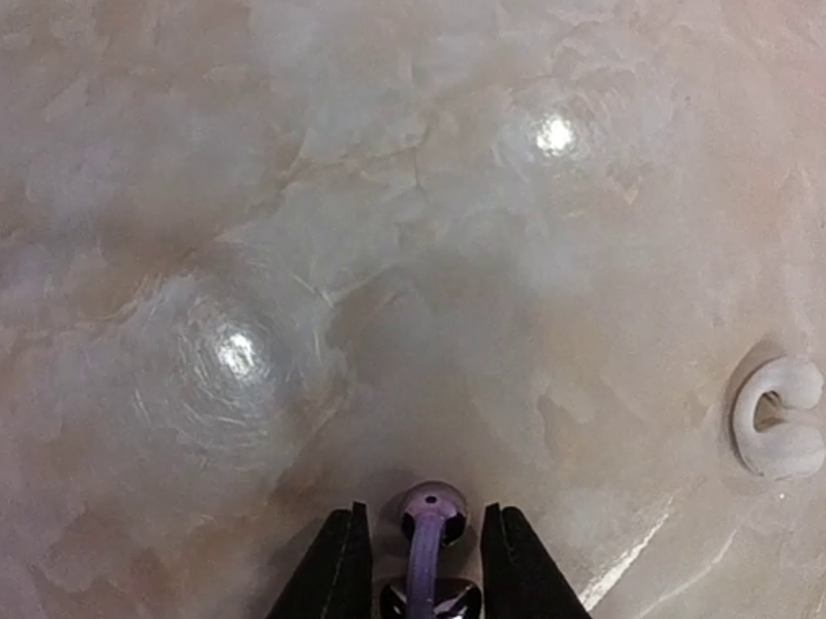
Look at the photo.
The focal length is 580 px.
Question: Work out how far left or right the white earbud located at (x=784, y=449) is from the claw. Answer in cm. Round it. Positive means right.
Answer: 8

